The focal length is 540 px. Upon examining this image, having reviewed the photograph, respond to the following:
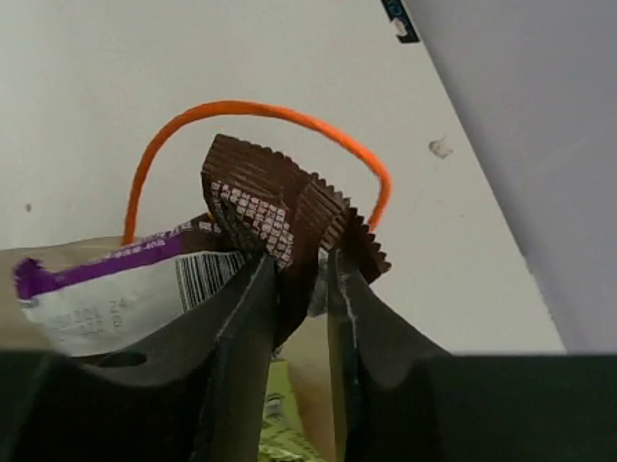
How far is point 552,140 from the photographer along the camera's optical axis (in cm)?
57.2

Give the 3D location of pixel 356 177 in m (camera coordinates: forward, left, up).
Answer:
(0.586, -0.052, 0.058)

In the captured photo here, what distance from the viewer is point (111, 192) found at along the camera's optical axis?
0.49m

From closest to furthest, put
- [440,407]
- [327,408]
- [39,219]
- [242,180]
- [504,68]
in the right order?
[440,407] < [242,180] < [327,408] < [39,219] < [504,68]

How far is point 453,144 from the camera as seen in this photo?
65.5 cm

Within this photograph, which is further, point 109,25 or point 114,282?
point 109,25

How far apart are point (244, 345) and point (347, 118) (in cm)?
55.1

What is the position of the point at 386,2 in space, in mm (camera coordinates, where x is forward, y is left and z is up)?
(707, -105, 307)

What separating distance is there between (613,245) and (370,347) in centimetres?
54.6

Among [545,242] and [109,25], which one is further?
[545,242]

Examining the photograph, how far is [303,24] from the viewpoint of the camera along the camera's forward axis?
0.64 metres

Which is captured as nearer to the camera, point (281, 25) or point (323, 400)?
point (323, 400)

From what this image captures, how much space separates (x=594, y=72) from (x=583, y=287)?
22.8cm

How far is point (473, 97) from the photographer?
2.161ft

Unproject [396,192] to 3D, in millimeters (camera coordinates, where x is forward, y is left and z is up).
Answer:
(598, -97, 42)

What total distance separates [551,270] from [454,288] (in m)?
0.13

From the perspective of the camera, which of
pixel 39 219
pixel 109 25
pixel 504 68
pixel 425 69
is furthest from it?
pixel 425 69

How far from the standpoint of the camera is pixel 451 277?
0.58m

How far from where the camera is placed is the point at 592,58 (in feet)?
1.67

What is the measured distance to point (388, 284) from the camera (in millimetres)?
554

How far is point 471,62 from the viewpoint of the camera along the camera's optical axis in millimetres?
647

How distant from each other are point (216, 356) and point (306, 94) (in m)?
0.55

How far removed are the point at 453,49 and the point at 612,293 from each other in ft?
1.13
